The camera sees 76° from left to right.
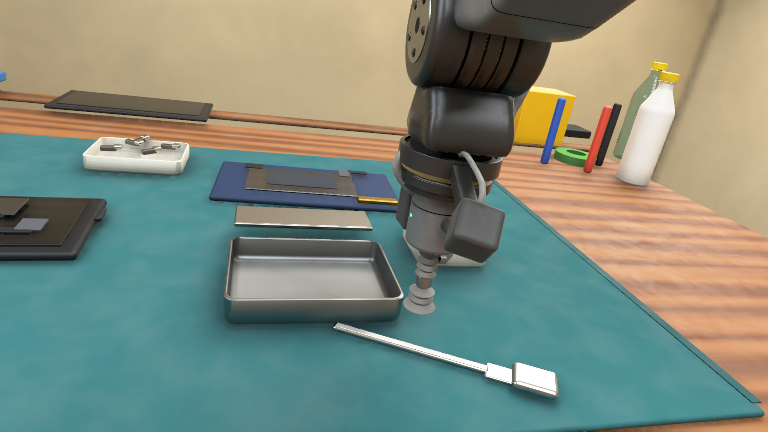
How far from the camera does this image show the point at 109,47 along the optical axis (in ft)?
5.32

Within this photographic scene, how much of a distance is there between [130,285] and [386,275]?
227 mm

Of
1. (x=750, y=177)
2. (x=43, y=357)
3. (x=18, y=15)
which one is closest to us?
(x=43, y=357)

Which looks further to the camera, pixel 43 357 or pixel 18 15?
pixel 18 15

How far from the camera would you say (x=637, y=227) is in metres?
0.77

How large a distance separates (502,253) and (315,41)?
1398mm

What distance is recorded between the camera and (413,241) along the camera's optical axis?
1.121ft

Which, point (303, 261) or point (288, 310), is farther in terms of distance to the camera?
point (303, 261)

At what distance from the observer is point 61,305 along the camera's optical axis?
1.267ft

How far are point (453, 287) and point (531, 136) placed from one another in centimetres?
76.5

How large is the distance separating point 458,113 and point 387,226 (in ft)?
1.10

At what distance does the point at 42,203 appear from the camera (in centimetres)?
51.0

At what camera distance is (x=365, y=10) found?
1749 mm

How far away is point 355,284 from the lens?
1.551 ft

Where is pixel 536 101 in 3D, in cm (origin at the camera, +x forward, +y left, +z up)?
(112.8, -35.1, 26.4)

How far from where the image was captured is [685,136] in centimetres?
217.8

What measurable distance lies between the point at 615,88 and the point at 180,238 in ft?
6.81

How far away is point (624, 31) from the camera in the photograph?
78.78 inches

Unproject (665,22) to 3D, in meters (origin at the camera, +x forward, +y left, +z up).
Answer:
(2.024, -1.164, 0.800)

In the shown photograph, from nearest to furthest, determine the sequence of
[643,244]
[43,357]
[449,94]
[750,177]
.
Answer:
1. [449,94]
2. [43,357]
3. [643,244]
4. [750,177]

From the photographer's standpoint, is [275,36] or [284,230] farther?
[275,36]

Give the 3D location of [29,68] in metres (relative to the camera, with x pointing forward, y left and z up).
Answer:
(1.597, 1.156, 0.481)

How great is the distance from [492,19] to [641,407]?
319 mm
